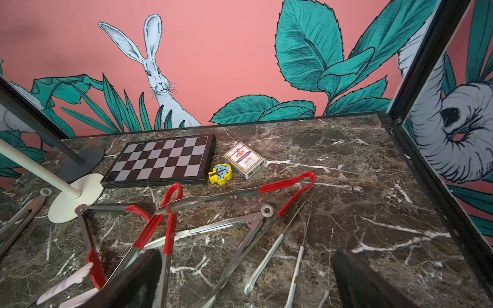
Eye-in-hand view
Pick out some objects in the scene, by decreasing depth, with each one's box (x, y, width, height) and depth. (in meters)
- cream round base stand: [0, 139, 104, 84], 0.472 m
- checkered chess board: [101, 134, 113, 53], 0.440 m
- playing card box: [224, 142, 42, 37], 0.414 m
- yellow toy: [208, 163, 24, 22], 0.405 m

